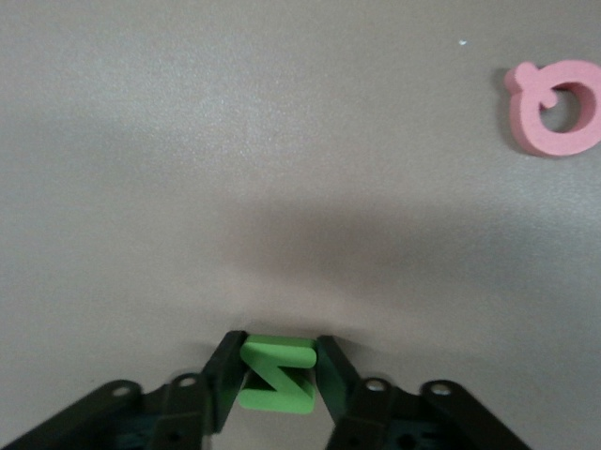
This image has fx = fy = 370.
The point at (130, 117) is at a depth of 14.5 cm.
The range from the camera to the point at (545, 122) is 13.4 cm.
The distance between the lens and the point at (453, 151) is 13.9 cm.
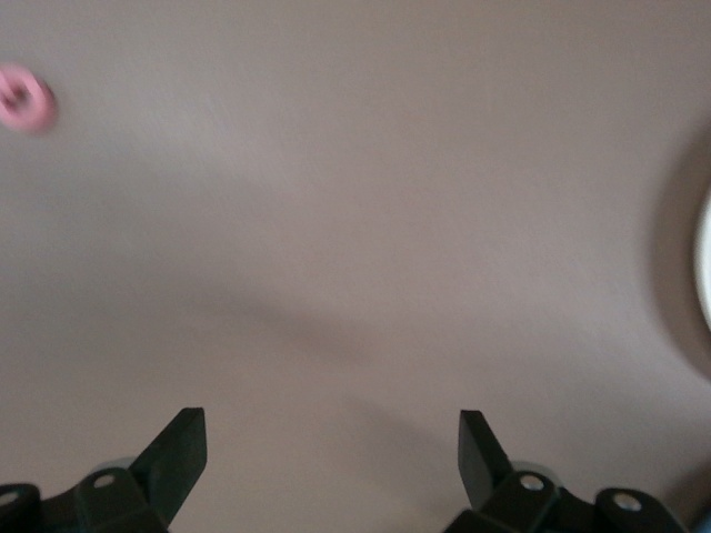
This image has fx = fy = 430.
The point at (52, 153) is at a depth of 26.4 cm.
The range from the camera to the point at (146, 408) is 27.1 cm.
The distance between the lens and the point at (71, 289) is 26.9 cm.
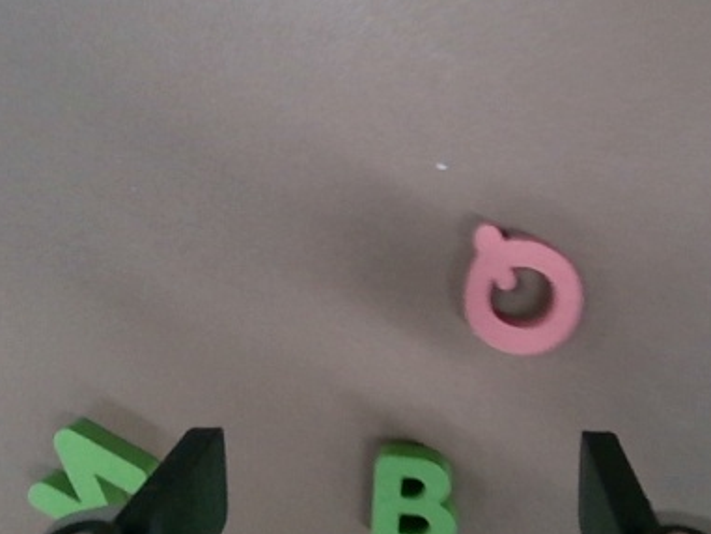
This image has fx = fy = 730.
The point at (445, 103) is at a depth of 20.0 cm.
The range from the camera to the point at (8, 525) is 25.6 cm.
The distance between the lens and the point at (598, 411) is 20.9 cm.
